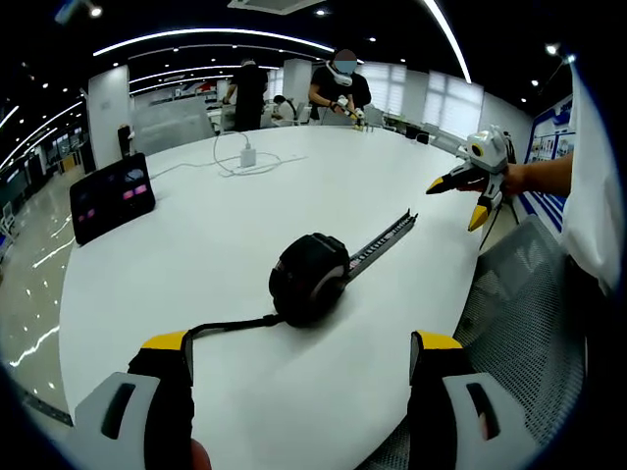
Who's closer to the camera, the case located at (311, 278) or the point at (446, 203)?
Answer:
case located at (311, 278)
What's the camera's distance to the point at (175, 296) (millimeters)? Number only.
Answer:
212
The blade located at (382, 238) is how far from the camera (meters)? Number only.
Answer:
0.328
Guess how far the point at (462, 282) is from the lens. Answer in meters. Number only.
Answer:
0.274
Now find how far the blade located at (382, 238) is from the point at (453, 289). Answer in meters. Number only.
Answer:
0.148
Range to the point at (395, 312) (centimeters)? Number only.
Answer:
23.1
